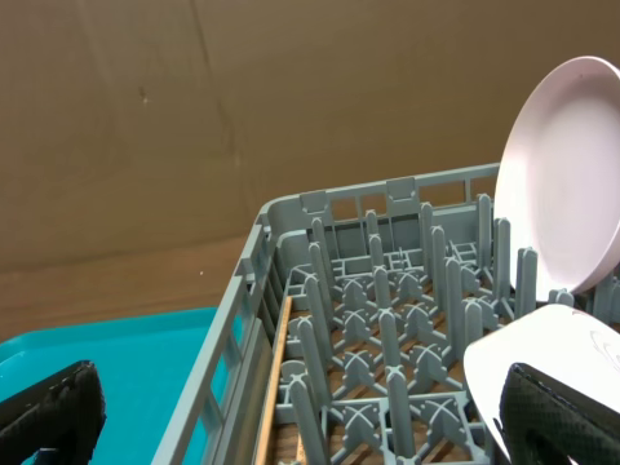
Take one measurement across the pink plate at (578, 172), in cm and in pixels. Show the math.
Real span: about 16.4 cm
Edges: (536, 298), (613, 66)
Apparent span = sqrt((613 - 536)^2 + (298 - 66)^2) = 244 px
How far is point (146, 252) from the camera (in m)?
0.663
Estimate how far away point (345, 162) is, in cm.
59.6
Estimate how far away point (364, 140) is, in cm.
58.1
